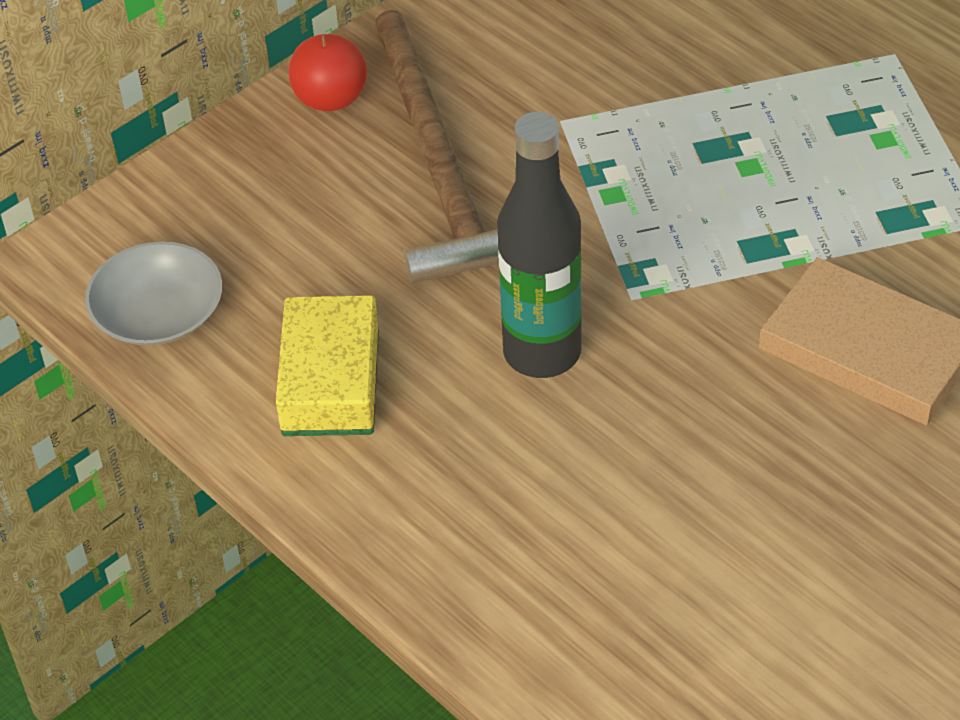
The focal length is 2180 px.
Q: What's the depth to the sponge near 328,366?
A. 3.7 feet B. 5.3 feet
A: B
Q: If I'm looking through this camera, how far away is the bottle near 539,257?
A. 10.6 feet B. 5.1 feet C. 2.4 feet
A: B
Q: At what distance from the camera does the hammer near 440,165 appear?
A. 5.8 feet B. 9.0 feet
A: A
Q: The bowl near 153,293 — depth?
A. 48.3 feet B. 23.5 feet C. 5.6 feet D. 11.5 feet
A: C
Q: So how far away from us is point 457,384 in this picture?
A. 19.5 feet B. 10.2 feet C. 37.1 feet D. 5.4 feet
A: D
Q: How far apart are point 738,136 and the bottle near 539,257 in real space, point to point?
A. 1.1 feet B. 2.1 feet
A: A
